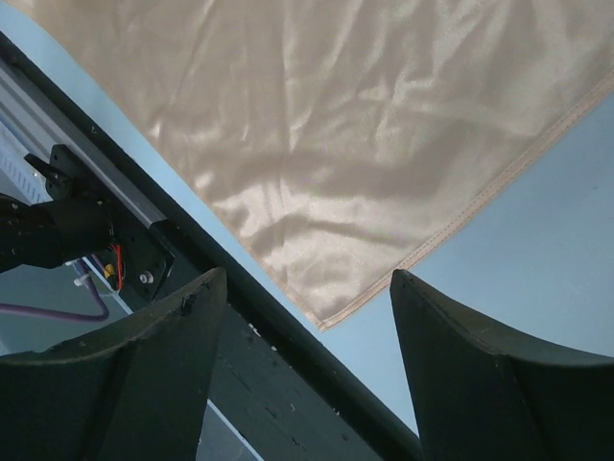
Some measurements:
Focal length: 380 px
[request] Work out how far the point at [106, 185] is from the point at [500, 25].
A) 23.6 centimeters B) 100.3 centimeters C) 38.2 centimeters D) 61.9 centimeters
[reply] C
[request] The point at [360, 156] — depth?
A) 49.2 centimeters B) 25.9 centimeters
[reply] B
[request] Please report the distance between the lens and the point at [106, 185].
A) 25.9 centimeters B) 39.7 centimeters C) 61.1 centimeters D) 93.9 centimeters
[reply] B
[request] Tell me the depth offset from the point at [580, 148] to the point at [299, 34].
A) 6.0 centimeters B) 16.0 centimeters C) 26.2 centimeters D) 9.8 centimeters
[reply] A
